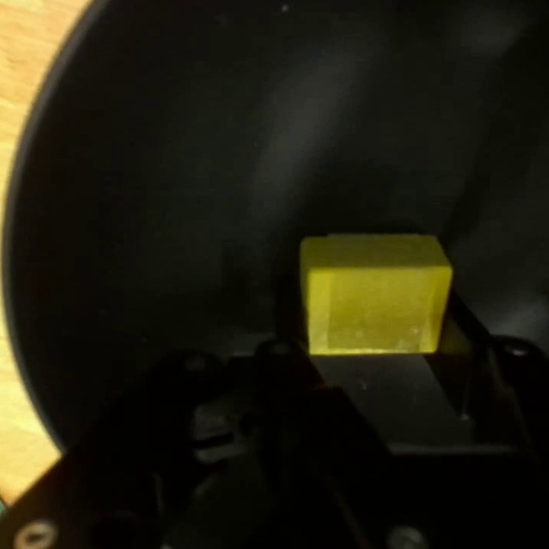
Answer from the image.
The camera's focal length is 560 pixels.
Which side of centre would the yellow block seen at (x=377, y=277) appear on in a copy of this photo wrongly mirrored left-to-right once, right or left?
left
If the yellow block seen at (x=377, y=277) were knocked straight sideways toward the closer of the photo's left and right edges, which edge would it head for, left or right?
right
